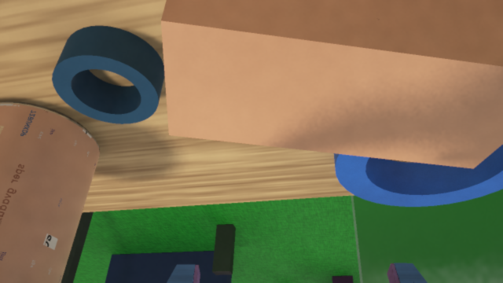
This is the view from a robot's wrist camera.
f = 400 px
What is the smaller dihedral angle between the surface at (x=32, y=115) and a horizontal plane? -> 90 deg.
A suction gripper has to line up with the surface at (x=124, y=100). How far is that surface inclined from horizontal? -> 90 deg.
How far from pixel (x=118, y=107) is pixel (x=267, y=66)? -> 5.1 inches.
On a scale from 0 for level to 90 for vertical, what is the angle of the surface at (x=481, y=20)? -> 90 deg.
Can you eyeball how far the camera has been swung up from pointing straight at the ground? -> 56 deg.
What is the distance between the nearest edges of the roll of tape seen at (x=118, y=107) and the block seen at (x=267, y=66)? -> 1.5 inches.
